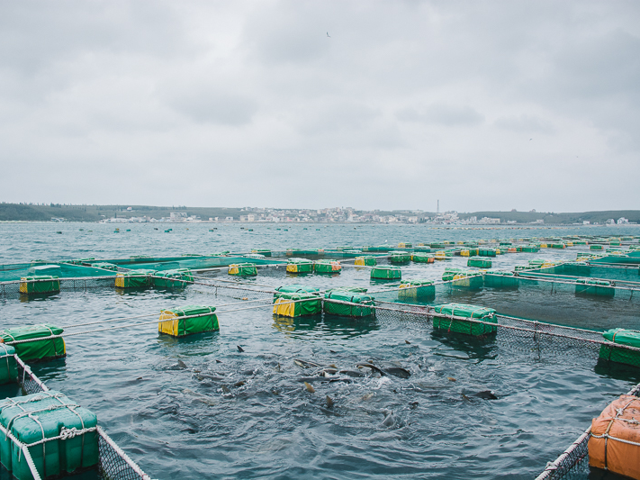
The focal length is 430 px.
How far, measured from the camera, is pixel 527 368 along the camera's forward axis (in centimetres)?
1725

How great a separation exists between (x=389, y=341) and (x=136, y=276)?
22686 mm

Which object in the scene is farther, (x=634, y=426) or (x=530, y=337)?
(x=530, y=337)

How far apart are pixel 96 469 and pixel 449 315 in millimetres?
16305

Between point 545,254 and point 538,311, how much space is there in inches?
2234

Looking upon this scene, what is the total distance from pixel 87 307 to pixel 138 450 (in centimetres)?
1986

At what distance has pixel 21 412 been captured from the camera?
9.02 m

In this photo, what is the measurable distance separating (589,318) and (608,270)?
17199 mm

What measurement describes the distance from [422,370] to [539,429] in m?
4.63

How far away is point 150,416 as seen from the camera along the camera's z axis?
12.4 m

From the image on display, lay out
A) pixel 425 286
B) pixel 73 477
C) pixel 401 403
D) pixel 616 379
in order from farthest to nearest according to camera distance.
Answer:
pixel 425 286 > pixel 616 379 > pixel 401 403 > pixel 73 477

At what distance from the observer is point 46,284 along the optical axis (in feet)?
102

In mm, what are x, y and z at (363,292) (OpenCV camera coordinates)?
(2688, 3289, 27194)

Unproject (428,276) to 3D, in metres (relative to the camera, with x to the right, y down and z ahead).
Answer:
(11.47, 3.84, 46.11)

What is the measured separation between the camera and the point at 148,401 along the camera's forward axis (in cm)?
1331

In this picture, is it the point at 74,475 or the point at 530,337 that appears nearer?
the point at 74,475

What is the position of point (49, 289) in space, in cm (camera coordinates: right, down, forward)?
(-2007, 370, 3140)

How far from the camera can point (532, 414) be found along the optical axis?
13393 millimetres

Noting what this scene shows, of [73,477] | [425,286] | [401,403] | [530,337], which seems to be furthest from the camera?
[425,286]

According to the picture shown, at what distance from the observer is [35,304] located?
27639 mm

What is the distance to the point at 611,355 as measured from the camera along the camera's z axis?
17.9 meters

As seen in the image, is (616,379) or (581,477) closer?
(581,477)

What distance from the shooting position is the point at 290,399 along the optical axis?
44.5 feet
